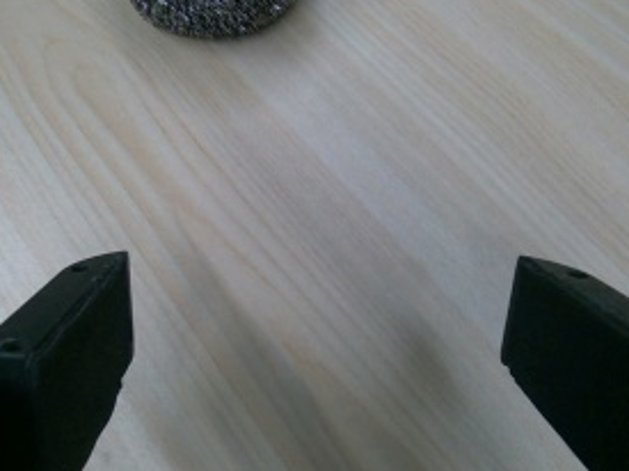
What's the camera's distance to pixel 184,229 (cm)?

13.1

Estimate the distance that separates pixel 563,49 and pixel 380,220. Give it in cm.

7.6

Can you tell if pixel 44,250 is more than 20 cm away from the camera?

no

how far apart pixel 53,325 and pixel 357,21
Give it in cm.

12.5

